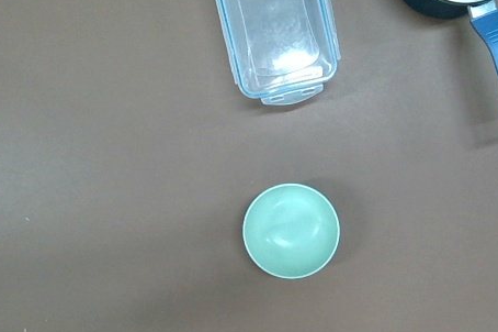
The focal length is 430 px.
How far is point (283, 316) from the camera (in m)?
0.655
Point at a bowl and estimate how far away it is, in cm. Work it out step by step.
Position in the image: (291, 223)
Endpoints: (242, 231), (339, 231)
Size in pixels = 339 − 242 = 97 px
Physical size ≈ 13.9 cm
Depth = focal length × physical size ÷ size in pixels = 430 × 13.9 ÷ 97 = 61.6 cm
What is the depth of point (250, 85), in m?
0.556
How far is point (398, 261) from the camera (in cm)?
64.2
